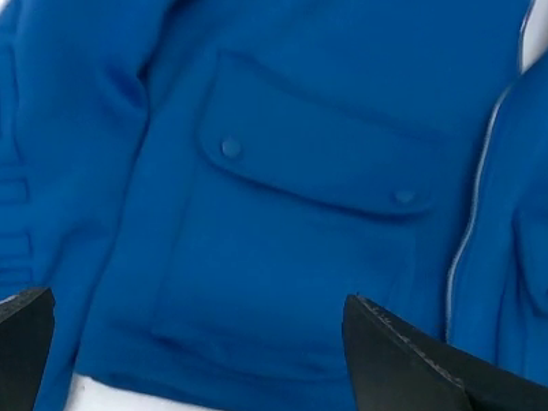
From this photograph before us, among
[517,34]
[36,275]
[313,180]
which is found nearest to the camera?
[36,275]

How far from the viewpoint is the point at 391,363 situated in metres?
0.108

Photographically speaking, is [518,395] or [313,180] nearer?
[518,395]

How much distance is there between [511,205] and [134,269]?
254 millimetres

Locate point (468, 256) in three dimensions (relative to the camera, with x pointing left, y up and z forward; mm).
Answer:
(-126, -34, 365)

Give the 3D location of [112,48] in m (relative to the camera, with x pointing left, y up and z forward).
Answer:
(0.097, 0.094, 0.320)

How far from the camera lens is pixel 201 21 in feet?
1.135

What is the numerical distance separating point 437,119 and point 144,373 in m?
0.257

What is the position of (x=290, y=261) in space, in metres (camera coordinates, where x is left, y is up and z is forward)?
(-0.010, -0.036, 0.346)

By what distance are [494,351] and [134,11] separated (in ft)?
1.056

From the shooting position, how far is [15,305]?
0.401 feet

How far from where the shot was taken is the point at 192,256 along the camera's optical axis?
32.7 cm

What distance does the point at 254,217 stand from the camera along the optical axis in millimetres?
343

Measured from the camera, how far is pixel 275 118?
35.3cm

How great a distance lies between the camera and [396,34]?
388mm

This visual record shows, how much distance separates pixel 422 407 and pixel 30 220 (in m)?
0.272

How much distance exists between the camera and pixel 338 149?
0.363 metres

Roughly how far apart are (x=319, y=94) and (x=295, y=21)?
5.0 cm

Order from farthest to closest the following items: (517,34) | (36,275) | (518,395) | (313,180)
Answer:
1. (517,34)
2. (313,180)
3. (36,275)
4. (518,395)

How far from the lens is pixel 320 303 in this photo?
34.9 centimetres

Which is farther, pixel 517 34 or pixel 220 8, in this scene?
pixel 517 34

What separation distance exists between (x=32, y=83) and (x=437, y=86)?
26.8 cm

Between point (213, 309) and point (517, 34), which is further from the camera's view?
point (517, 34)
